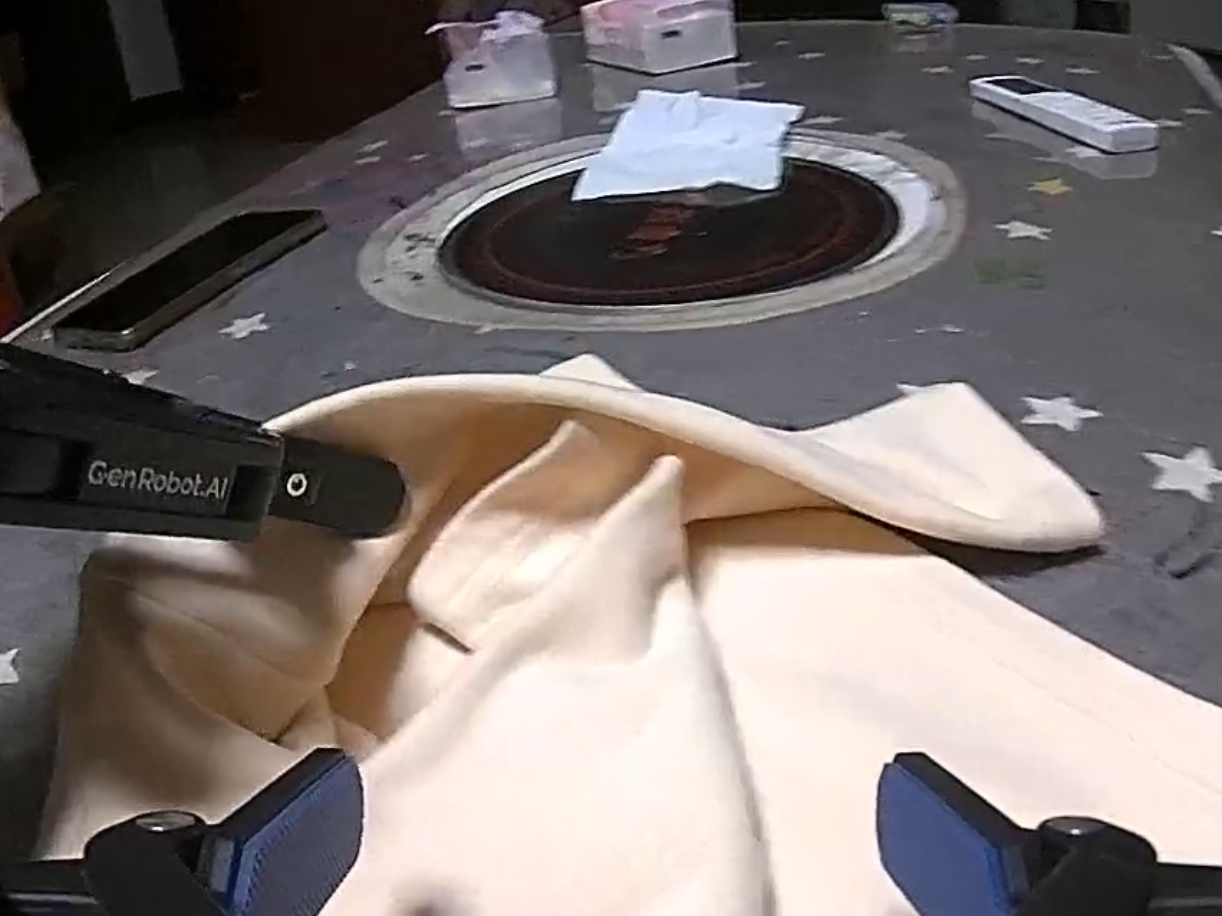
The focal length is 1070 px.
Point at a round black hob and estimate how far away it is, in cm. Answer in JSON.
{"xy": [534, 244], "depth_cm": 53.5}
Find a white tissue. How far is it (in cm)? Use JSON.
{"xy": [678, 141], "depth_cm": 64.3}
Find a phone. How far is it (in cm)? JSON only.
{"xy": [207, 264], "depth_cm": 56.0}
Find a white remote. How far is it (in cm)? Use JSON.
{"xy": [1069, 115], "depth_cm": 59.8}
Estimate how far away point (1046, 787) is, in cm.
21.0
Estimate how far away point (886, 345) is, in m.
0.399
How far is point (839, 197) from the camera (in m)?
0.549
